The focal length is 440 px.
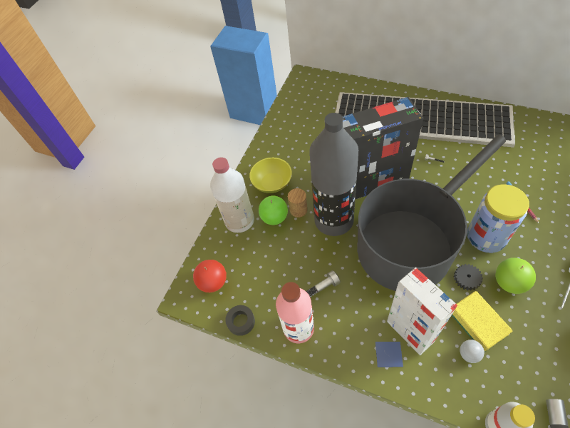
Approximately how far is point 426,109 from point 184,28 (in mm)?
1927

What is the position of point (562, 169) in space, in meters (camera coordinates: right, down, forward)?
(0.630, -0.101, 1.003)

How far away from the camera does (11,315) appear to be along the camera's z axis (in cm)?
168.8

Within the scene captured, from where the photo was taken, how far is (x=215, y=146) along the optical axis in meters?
2.058

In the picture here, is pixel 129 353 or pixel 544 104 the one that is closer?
pixel 544 104

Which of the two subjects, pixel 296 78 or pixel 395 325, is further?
pixel 296 78

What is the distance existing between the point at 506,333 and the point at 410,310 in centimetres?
20.9

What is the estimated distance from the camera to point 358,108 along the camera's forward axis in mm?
1142

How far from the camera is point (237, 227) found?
3.203ft

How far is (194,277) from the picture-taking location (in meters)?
0.891

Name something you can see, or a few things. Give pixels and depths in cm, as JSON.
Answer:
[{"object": "cylinder", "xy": [297, 202], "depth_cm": 95.5}, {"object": "bottle", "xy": [295, 313], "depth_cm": 73.0}, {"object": "tile", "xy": [389, 354], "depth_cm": 81.7}, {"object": "sponge", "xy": [481, 321], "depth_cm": 80.8}]

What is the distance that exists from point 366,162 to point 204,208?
1093 millimetres

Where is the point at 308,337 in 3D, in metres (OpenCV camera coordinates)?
(0.045, 0.235, 0.841)

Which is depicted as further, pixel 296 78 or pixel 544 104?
pixel 296 78

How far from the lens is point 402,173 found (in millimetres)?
984

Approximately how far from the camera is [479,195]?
0.986 m

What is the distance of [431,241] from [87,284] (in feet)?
4.468

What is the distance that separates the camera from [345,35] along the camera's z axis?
114.3 centimetres
